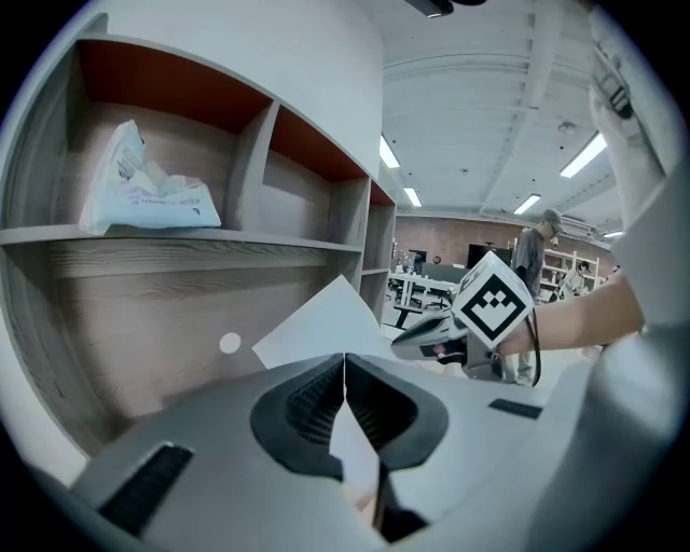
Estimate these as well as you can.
Q: How far apart are pixel [392, 221] and pixel [238, 251] in real space, point to point? In inches, please. Answer in JSON.
A: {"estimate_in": 23.1}
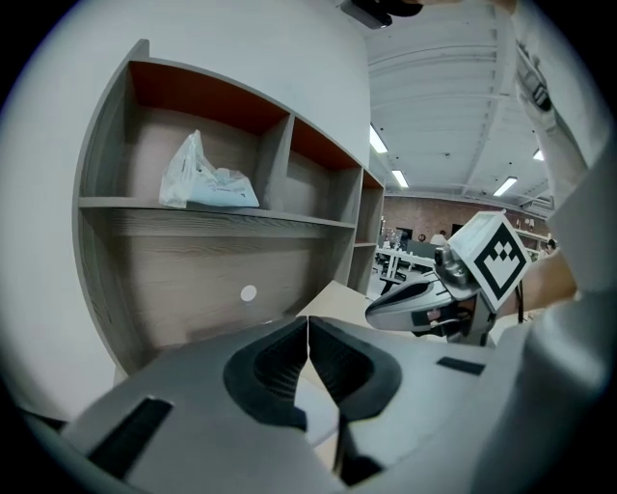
Q: How far apart are pixel [382, 311] and pixel [393, 195] in real space, point to point? In inches, please. Answer in JSON.
A: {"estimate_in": 192.3}
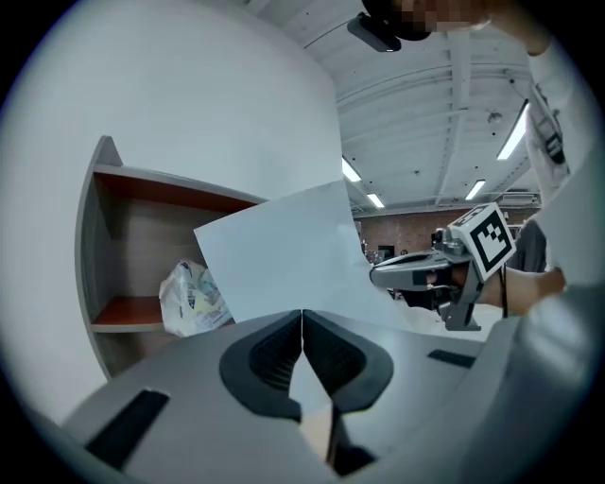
Q: How far apart are pixel [313, 173] and pixel [328, 156] in real space, point to point? In inches, please. Answer in JSON.
A: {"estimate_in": 9.8}
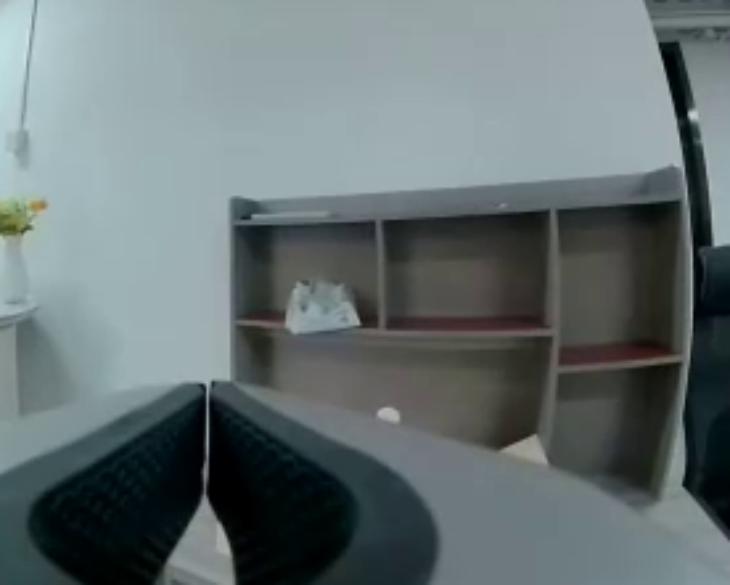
Q: How far apart are pixel [429, 80] and pixel [559, 176] in real space, point to point? In inches, please. Answer in JSON.
A: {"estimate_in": 13.1}
